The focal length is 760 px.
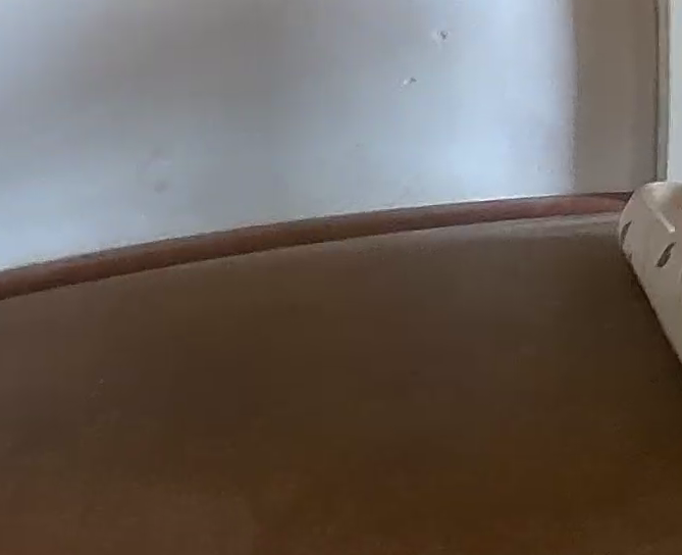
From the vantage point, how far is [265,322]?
33.4cm

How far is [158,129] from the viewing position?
0.489 meters

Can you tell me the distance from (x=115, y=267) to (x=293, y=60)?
18.0cm

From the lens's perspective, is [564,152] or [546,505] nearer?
[546,505]

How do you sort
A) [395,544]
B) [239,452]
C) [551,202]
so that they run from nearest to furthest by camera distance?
[395,544], [239,452], [551,202]

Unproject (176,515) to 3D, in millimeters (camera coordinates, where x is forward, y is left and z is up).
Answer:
(220, 50, -71)

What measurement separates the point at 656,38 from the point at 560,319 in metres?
0.306

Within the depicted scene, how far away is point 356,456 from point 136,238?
1.052 ft

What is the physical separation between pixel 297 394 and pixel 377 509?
72mm

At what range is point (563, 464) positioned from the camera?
0.753ft

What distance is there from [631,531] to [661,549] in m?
0.011

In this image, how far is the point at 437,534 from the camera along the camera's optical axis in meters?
0.206

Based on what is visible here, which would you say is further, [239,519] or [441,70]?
[441,70]

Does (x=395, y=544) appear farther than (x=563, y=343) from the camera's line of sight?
No

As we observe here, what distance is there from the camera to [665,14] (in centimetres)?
49.3

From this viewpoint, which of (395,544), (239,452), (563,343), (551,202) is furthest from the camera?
(551,202)

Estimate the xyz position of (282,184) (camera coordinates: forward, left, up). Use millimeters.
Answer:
(517, 39, 64)

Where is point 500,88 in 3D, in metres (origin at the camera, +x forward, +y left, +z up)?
(0.513, -0.109, 0.134)

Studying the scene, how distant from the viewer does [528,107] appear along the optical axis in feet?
1.708

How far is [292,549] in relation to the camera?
0.204m

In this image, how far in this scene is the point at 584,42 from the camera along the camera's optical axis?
50.5 cm

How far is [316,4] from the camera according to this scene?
47.5cm

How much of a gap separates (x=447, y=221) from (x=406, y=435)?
20.7cm
